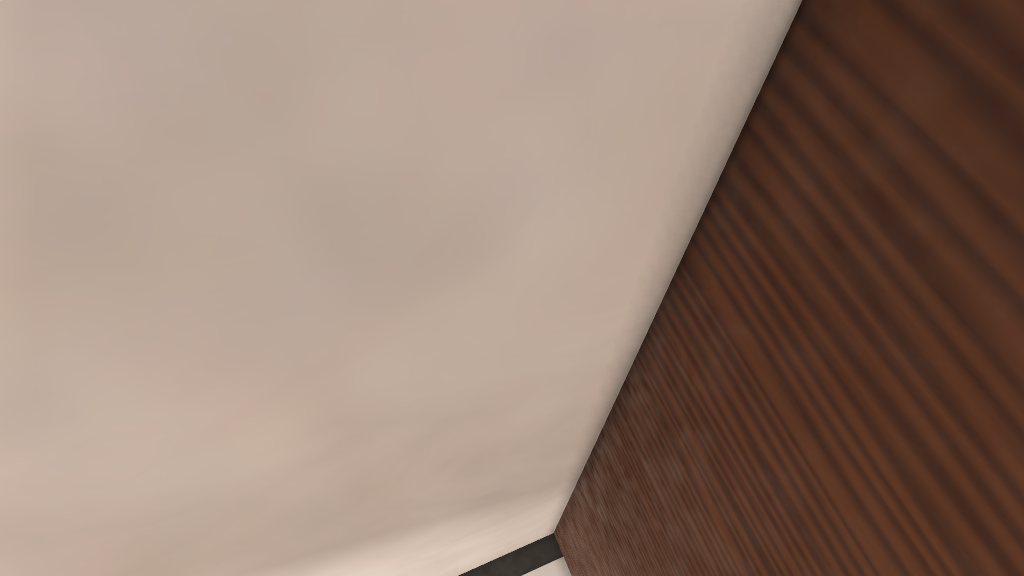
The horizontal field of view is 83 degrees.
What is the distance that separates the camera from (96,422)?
381 mm

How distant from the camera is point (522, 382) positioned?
2.094ft

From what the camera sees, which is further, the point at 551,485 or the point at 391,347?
the point at 551,485

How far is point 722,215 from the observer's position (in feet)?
1.47

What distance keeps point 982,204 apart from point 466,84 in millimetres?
239

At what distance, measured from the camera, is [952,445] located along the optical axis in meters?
0.32

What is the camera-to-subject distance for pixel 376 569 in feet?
4.10

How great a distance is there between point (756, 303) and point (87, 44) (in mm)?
425

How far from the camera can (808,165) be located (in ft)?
1.14

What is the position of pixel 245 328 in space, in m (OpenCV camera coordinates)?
(-0.166, 0.025, 0.360)

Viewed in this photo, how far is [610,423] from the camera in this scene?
92.4cm

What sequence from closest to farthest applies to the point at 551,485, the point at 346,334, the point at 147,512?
1. the point at 346,334
2. the point at 147,512
3. the point at 551,485

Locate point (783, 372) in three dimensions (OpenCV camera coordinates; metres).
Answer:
(0.207, 0.064, 0.441)

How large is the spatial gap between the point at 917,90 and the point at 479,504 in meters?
1.01

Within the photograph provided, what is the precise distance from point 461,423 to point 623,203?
365mm

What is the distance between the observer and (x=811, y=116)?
0.33 metres

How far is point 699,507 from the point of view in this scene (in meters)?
0.69

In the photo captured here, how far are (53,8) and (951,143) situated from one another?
0.35 meters

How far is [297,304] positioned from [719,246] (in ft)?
1.06

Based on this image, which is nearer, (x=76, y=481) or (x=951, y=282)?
(x=951, y=282)

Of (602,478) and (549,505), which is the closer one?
(602,478)

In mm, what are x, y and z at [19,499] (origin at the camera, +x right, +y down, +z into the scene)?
(-361, 155, 423)

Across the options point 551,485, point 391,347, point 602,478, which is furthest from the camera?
point 551,485
